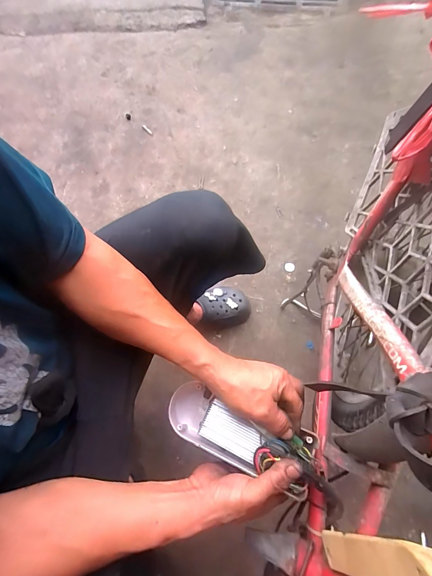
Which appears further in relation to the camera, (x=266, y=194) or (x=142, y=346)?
(x=266, y=194)

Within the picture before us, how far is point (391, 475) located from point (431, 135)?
0.40 m

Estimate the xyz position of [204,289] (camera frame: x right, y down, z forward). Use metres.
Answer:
(-0.021, 0.001, 0.513)

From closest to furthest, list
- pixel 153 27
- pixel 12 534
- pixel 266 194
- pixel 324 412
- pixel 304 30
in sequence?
1. pixel 12 534
2. pixel 324 412
3. pixel 266 194
4. pixel 304 30
5. pixel 153 27

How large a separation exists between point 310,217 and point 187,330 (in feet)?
2.37

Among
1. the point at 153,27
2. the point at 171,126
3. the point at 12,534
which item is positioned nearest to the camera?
the point at 12,534

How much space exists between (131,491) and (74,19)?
227.2cm

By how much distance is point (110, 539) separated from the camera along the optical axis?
28.5 centimetres

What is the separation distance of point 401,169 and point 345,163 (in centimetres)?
76.2

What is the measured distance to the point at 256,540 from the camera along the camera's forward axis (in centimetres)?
37.7

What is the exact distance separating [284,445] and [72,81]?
1.69 meters

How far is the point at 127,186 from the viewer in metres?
0.99

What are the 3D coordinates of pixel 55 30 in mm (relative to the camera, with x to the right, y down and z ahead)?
(-930, -1494, 1558)

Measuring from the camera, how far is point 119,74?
1.28 m

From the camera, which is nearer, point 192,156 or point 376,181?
point 376,181

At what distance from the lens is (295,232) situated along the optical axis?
2.941ft

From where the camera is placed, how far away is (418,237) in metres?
0.35

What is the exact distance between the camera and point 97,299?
303 millimetres

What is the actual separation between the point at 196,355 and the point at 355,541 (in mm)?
219

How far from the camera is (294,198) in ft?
3.09

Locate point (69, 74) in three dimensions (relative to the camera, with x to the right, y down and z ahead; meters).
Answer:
(-0.710, -1.041, 1.322)

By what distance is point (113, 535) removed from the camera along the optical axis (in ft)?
0.94

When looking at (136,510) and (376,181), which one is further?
(376,181)
